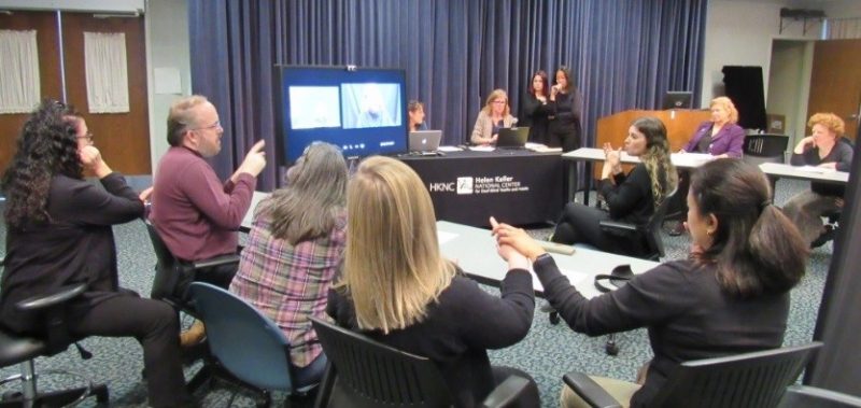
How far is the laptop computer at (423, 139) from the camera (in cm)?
498.0
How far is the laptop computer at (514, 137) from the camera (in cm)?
546.1
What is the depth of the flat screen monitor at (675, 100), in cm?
705.9
